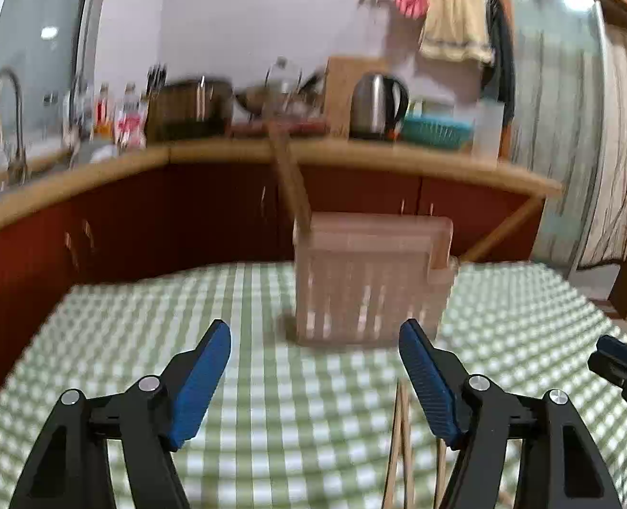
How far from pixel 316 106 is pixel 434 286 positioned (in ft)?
2.729

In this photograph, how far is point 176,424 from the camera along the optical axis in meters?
0.063

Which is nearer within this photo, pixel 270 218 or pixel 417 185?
pixel 417 185

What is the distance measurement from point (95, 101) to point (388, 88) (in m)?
1.065

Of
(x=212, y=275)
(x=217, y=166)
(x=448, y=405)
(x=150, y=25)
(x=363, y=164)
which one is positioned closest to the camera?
(x=448, y=405)

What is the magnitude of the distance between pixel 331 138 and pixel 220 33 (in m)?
0.871

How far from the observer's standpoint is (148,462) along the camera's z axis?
46 millimetres

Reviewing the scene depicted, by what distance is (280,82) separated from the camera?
774mm

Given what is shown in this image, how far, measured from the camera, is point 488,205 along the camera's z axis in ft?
2.122

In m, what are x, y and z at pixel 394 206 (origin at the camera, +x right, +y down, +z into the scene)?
(0.202, -0.120, 0.709)

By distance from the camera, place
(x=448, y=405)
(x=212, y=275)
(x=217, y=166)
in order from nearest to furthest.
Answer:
(x=448, y=405) < (x=212, y=275) < (x=217, y=166)

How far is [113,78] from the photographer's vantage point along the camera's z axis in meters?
0.952

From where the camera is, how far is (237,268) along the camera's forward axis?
526 mm

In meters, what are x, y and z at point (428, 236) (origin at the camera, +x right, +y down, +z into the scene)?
(0.139, -0.021, 0.340)

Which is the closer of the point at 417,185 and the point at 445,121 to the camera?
the point at 417,185

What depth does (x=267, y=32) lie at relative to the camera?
1.043 m

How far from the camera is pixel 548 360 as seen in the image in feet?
0.969

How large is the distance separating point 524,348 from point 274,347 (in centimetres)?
34.6

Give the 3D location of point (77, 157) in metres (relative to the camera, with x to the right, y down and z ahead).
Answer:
(-0.699, -0.285, 0.630)

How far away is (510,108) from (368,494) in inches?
49.46

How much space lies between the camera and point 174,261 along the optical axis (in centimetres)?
89.3

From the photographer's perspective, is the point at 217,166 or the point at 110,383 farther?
the point at 217,166

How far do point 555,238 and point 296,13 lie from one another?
1.803 meters
